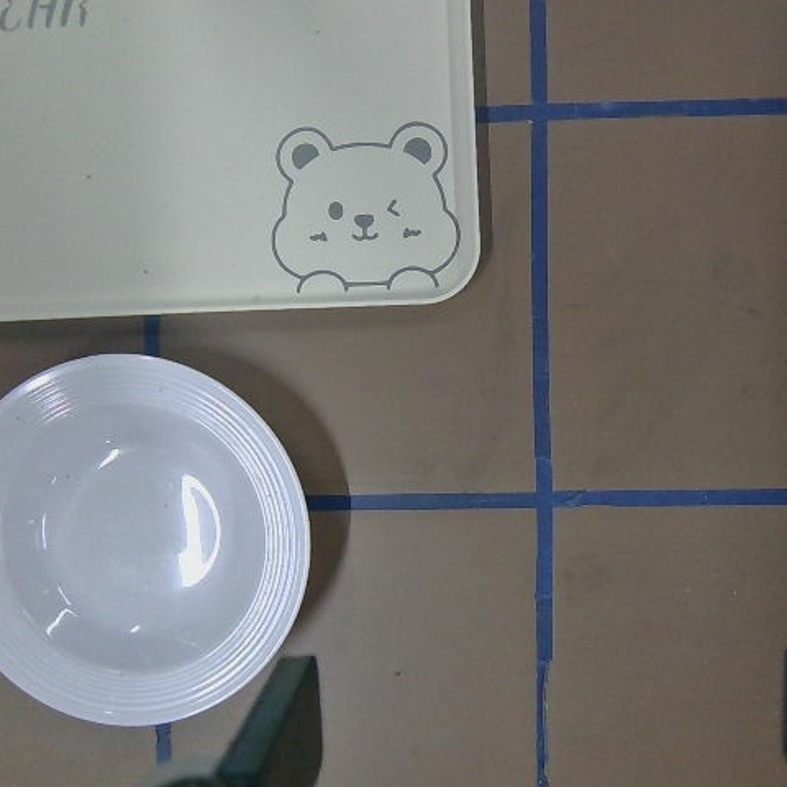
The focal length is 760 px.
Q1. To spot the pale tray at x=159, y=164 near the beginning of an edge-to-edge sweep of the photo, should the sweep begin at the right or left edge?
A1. left

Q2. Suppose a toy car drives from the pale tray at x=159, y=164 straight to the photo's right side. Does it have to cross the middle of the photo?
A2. yes

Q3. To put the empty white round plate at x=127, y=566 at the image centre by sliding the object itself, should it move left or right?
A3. right

